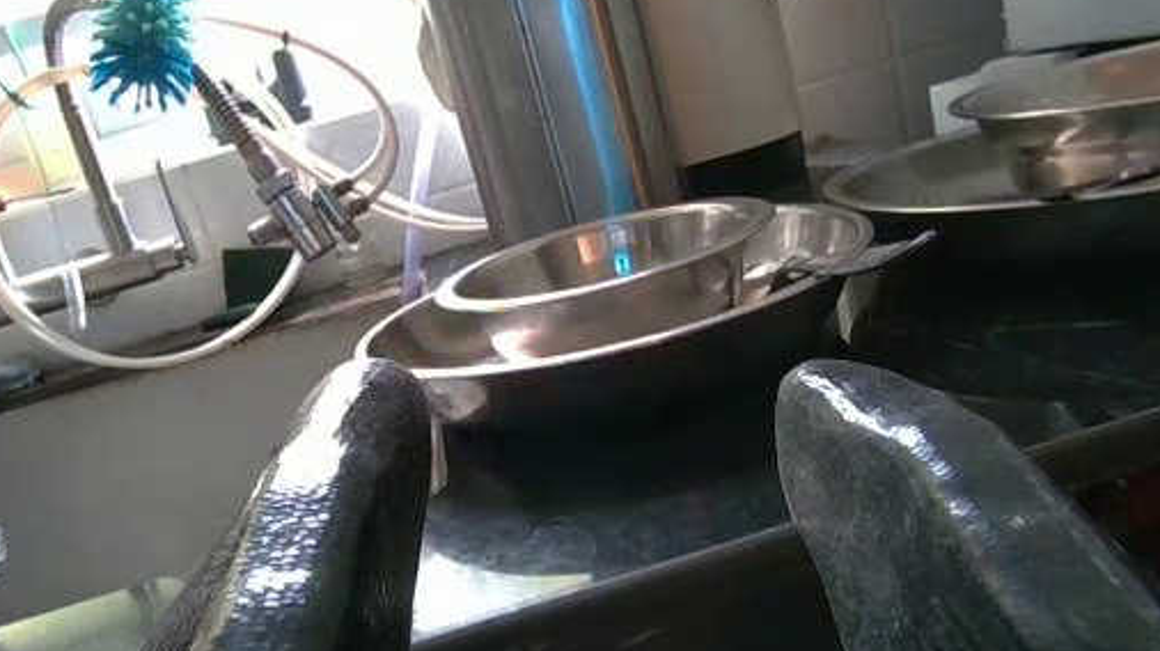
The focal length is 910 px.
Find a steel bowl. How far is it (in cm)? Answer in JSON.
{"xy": [528, 315], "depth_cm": 29.8}
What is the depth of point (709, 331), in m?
0.250
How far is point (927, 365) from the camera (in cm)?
26.9
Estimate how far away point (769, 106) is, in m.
0.591
